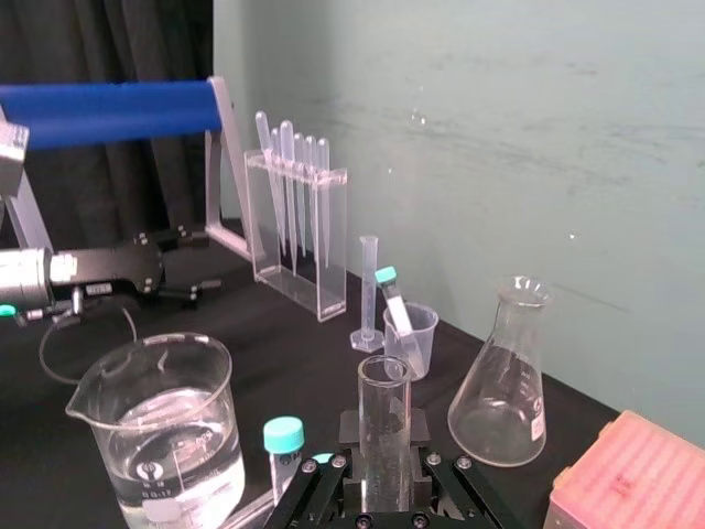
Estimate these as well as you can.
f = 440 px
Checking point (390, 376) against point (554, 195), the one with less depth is point (390, 376).
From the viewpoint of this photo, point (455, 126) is 76.8 cm away.
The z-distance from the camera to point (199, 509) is 28.9 cm.
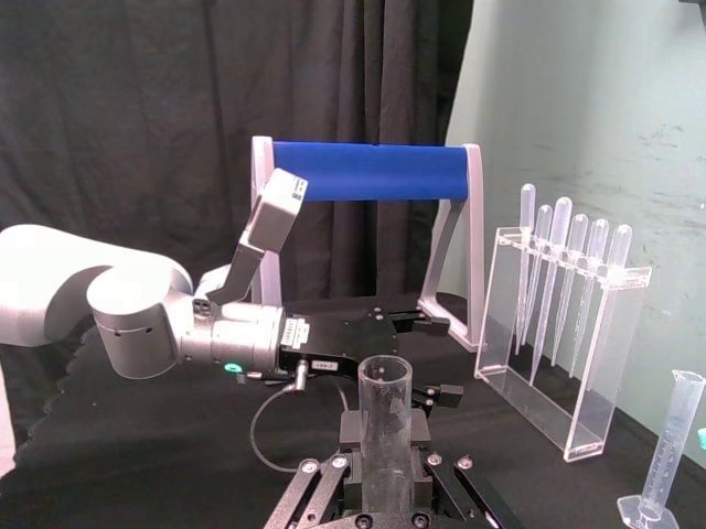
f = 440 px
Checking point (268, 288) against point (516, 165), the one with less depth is point (268, 288).
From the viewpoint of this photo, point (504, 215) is 112.0 cm away.
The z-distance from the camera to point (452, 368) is 56.2 cm.
